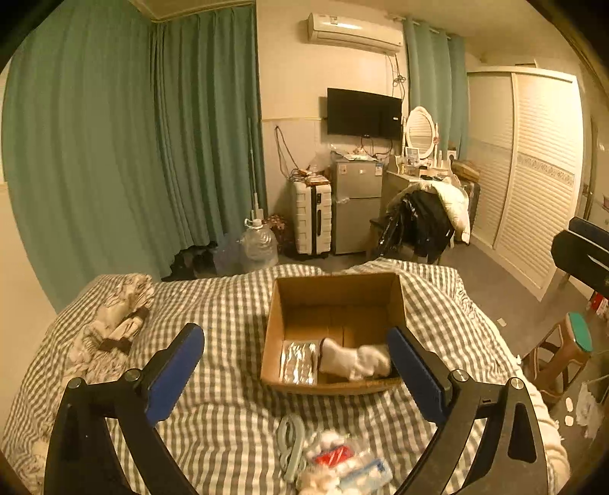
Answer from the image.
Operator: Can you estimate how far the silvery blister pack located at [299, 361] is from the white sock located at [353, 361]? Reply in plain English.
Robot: Straight line: 11 cm.
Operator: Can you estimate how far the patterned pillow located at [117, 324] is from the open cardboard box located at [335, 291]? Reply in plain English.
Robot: Straight line: 49 cm.
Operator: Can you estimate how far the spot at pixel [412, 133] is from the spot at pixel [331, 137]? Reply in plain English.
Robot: Straight line: 82 cm.
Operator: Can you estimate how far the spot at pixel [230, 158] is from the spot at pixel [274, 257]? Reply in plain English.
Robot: Straight line: 101 cm.
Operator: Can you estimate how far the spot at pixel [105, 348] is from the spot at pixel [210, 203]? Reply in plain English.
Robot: Straight line: 186 cm.
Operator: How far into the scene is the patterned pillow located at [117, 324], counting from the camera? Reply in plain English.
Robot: 41 cm, roughly.
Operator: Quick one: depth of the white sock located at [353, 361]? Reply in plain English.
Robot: Close to 35 cm.
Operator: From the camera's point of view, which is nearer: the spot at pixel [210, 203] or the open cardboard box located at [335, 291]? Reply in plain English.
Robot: Going with the open cardboard box located at [335, 291].
